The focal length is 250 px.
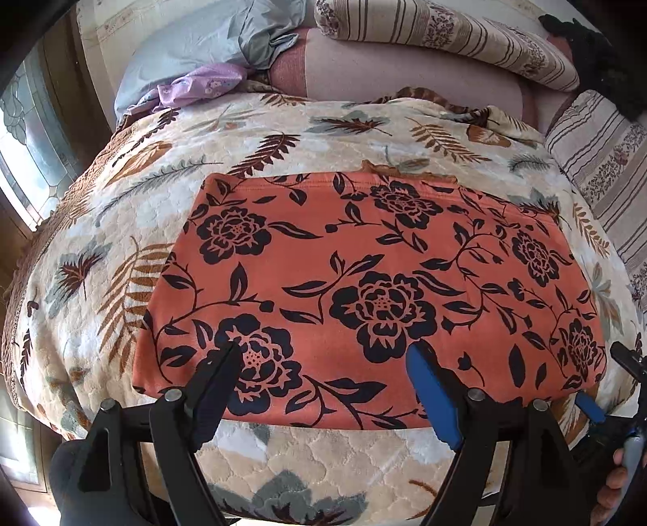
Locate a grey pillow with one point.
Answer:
[194, 48]

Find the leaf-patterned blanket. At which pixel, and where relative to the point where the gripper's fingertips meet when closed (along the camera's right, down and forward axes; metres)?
(121, 242), offset (-0.260, -0.080, 0.110)

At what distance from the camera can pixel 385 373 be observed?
14.5 cm

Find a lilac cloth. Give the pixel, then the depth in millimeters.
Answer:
[201,82], 384 millimeters

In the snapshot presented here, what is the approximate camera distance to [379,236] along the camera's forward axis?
0.696 ft

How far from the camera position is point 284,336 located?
0.528 feet

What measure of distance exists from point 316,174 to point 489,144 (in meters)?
0.431

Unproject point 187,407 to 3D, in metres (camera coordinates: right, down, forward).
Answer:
(-0.044, 0.042, 0.063)

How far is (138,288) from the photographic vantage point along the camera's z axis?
0.656ft

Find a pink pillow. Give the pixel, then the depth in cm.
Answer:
(404, 73), 41.6 cm

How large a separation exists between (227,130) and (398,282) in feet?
1.368

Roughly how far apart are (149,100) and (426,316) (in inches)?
30.54

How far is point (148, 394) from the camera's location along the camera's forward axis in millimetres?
134

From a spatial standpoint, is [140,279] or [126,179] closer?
[140,279]

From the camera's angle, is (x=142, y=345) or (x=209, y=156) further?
(x=209, y=156)

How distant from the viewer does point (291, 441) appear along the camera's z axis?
0.472ft

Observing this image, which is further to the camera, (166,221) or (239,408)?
(166,221)

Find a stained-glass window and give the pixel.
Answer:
[28, 134]

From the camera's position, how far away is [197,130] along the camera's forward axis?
0.397 metres

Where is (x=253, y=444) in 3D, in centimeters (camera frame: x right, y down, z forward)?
(-4.9, 11.8, 14.2)

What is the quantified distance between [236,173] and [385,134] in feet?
0.844

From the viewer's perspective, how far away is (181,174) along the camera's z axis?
12.32 inches
